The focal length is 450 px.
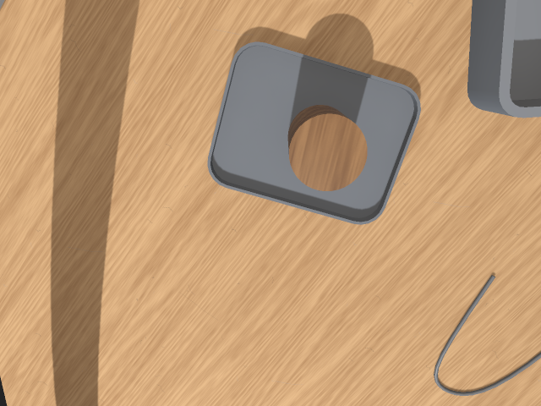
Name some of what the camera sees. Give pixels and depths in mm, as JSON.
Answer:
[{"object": "cylinder", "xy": [325, 148], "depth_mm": 305}, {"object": "tray", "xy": [270, 112], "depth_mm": 373}]

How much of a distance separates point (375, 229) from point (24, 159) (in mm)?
315

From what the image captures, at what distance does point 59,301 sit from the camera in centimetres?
43.3

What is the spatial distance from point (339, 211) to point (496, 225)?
140 mm

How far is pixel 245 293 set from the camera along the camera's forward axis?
0.42 m

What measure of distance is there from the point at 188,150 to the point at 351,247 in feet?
0.55

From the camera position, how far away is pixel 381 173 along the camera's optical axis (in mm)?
385

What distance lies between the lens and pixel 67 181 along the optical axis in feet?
1.31

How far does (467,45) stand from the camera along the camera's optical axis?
1.170ft

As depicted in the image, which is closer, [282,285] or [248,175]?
[248,175]

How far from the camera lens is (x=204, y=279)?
1.384ft

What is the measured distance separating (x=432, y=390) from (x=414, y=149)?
9.65 inches

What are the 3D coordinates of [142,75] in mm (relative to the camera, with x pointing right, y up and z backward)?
(-105, 104, -370)

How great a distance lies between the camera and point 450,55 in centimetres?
35.9

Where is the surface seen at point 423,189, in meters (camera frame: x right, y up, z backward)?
(0.133, 0.012, -0.391)

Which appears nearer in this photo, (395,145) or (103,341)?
(395,145)

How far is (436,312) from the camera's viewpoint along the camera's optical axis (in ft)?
1.40
